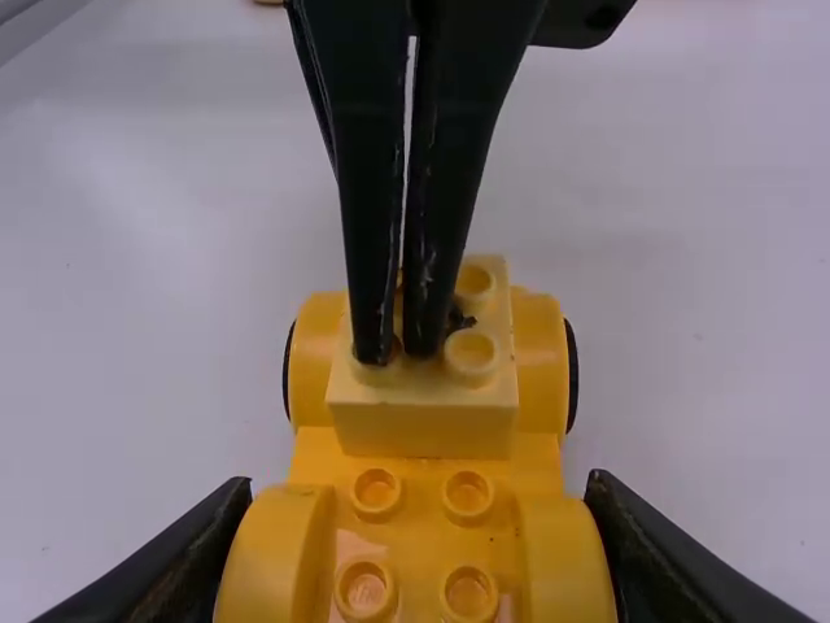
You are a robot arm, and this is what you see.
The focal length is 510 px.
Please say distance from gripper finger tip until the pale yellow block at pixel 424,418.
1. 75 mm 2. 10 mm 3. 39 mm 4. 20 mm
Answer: 4. 20 mm
